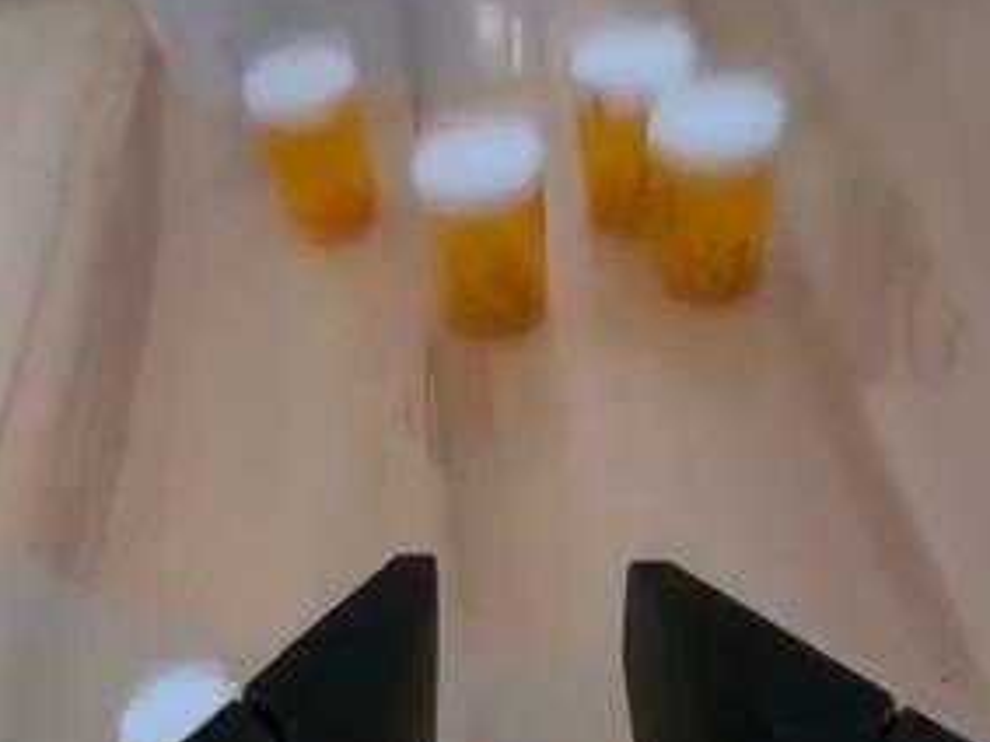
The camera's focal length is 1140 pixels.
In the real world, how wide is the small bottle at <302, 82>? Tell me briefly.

About 41 mm.

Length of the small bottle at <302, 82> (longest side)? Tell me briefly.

close to 79 mm

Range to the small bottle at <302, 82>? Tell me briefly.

434 mm from the camera.

